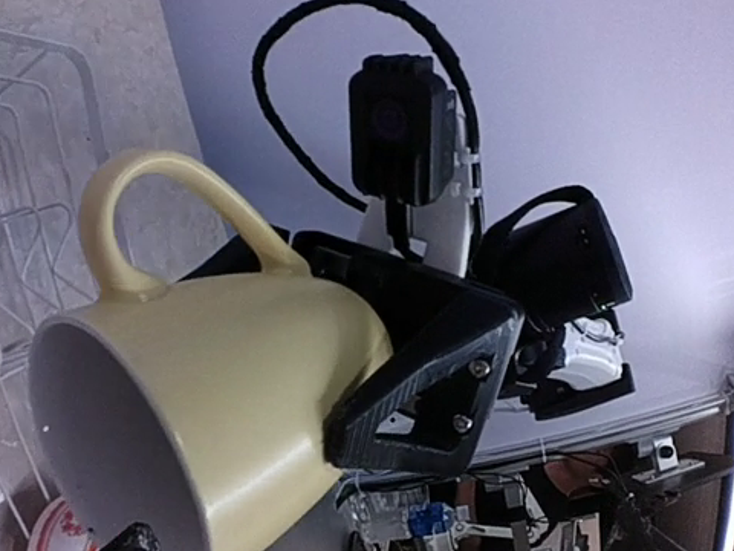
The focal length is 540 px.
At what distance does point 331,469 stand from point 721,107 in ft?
2.659

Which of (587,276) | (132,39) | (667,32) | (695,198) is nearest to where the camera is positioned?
(587,276)

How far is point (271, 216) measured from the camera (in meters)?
0.795

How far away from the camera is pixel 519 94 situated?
0.702 m

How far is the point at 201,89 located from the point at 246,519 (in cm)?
75.5

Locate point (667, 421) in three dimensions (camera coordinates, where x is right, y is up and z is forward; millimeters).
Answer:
(515, -249, 806)

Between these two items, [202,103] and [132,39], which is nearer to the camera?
[132,39]

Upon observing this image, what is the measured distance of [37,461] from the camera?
32.0 cm

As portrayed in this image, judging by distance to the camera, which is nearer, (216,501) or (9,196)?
(216,501)

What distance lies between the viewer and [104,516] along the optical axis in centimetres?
13.9

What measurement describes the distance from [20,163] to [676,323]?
2.910ft

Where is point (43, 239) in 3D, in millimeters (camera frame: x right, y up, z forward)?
(-262, 30, 384)

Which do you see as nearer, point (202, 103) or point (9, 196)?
point (9, 196)

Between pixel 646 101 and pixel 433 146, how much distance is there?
0.654 metres

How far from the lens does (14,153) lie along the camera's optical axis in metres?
0.362

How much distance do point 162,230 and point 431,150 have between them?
46.0cm

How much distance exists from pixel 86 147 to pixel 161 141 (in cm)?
15.1

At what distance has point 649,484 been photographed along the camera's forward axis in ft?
2.527

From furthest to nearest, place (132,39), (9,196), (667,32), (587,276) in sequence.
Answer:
(667,32)
(132,39)
(9,196)
(587,276)

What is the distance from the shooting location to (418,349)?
15.6cm

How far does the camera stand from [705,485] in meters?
0.684

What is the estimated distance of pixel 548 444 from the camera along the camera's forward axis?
2.766 ft

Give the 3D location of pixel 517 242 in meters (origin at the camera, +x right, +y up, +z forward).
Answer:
(0.079, 0.017, 0.278)
